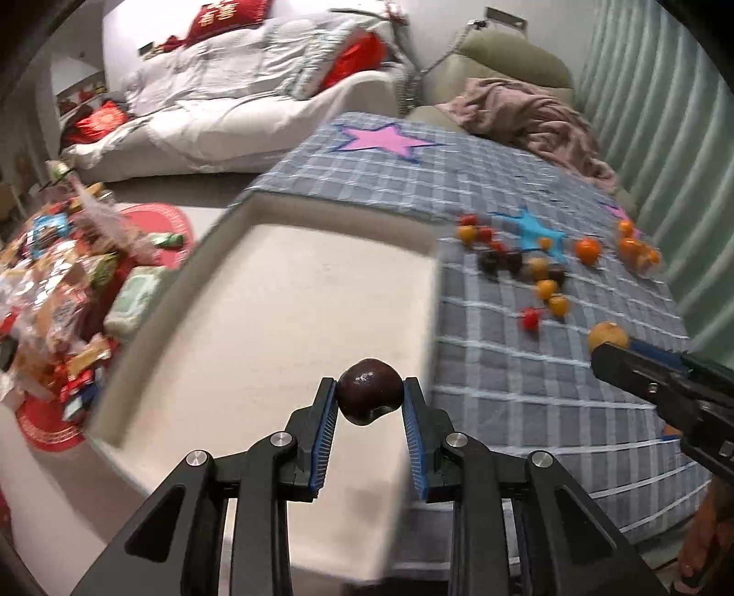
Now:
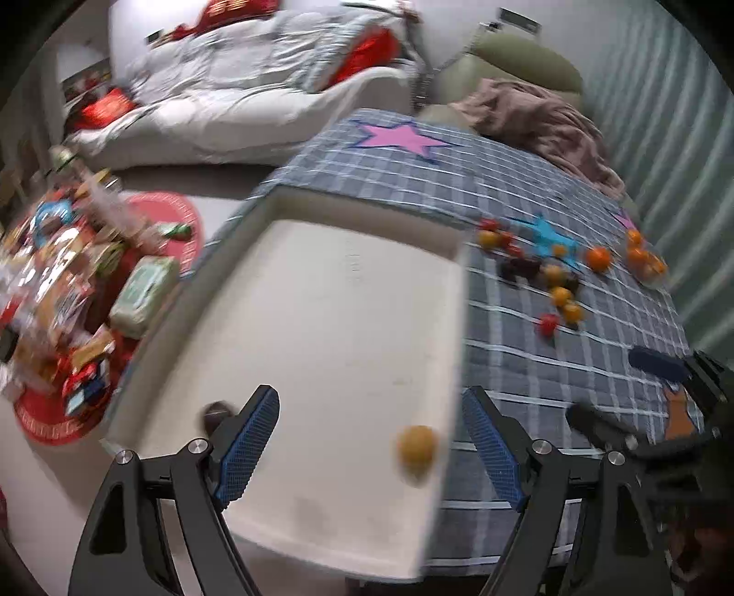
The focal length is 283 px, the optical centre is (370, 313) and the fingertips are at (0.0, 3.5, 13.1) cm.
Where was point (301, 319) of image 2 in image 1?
[273, 319]
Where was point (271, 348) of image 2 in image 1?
[244, 349]
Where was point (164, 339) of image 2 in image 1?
[143, 343]
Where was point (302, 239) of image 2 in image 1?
[280, 241]
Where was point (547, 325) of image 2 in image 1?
[529, 319]
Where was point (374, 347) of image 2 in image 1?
[343, 345]
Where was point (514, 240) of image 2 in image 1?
[495, 234]
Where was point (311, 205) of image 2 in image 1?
[289, 208]
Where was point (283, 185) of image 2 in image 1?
[262, 191]
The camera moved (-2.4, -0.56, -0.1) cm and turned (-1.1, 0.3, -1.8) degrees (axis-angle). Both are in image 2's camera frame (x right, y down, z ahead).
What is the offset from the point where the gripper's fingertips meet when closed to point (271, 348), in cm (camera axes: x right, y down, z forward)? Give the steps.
Same point in image 1: (244, 349)
Lens distortion: too large to triangulate
Estimated depth ≈ 19.8 cm
Right of the camera ≈ -7.3 cm
Down from the camera ≈ 2.6 cm
From the fingertips = (right, down, depth) − fingertips = (-7.3, 2.6, 19.8) − (0.0, 3.5, 13.1) = (-7.3, -0.9, 6.7) cm
Is that point where the fingertips would close? no
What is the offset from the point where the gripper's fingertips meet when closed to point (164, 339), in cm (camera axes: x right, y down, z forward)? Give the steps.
Same point in image 1: (143, 343)
Lens distortion: too large to triangulate
Estimated depth ≈ 16.9 cm
Right of the camera ≈ -15.3 cm
Down from the camera ≈ 1.9 cm
From the fingertips = (right, down, depth) − fingertips = (-15.3, 1.9, 16.9) − (0.0, 3.5, 13.1) = (-15.3, -1.6, 3.8) cm
Is that point where the fingertips would close? no
